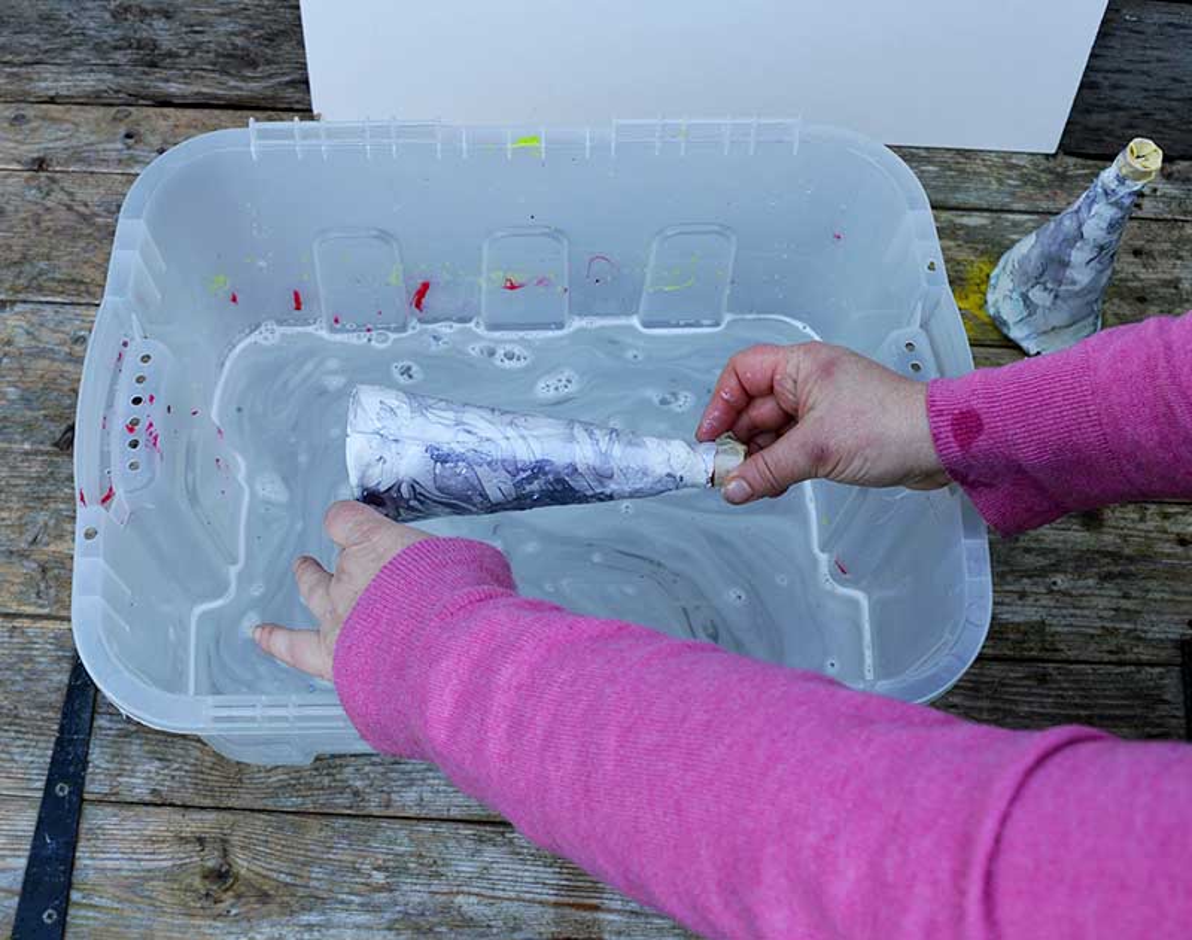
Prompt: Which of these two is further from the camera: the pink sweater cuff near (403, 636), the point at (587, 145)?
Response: point at (587, 145)

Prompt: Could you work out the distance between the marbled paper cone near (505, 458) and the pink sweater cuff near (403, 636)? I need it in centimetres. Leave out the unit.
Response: 23

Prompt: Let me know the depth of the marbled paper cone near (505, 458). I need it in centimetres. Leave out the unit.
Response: 98

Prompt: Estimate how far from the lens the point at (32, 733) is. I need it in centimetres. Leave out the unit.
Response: 98

